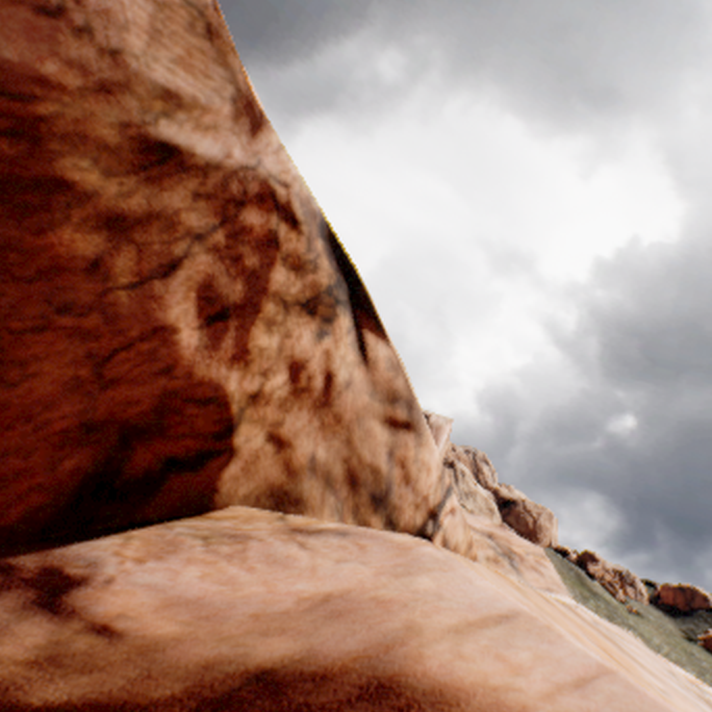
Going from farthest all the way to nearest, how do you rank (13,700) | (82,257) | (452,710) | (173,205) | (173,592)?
(173,205), (82,257), (173,592), (13,700), (452,710)

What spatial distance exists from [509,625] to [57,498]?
13.5ft

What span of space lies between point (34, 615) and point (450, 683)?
2.98 meters

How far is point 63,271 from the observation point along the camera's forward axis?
6.14 meters

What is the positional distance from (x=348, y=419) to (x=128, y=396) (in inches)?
102

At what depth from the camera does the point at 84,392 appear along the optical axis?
641 centimetres

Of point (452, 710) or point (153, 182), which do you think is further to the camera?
point (153, 182)

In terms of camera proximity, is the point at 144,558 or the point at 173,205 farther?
the point at 173,205

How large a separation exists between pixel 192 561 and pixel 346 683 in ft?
7.85

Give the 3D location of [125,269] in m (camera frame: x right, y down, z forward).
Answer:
(-2.02, -0.82, 6.43)

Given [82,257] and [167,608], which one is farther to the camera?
[82,257]

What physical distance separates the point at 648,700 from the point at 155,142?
602cm

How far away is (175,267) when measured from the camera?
673 centimetres

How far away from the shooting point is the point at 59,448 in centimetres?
633

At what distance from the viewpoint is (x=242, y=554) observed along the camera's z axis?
5754mm

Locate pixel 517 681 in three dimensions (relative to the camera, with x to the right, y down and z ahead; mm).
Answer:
(863, 1679, 3503)

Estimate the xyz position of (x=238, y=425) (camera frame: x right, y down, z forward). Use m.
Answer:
(-1.11, 0.66, 7.04)

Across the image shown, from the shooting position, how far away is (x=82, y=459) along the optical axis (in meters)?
6.41

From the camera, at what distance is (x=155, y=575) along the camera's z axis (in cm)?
548

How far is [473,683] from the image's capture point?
351cm

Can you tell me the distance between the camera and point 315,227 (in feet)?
26.4

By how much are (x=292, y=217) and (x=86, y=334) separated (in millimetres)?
2542

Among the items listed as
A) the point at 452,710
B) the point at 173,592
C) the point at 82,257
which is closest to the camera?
the point at 452,710
